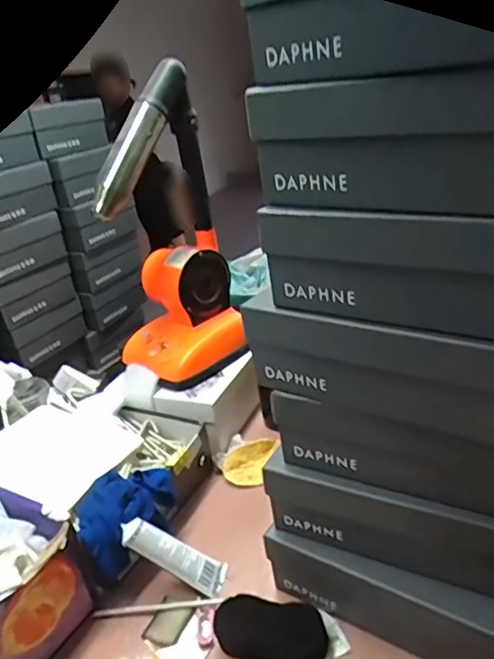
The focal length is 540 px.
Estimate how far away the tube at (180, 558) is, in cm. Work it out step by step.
Edge pixels: (121, 530), (223, 584)
True size ≈ 14.8 cm
Size in the image = √((223 − 121)² + (584 − 530)²) = 115 px
Depth = focal length × true size / size in the image = 540 × 14.8 / 115 = 69.5 cm
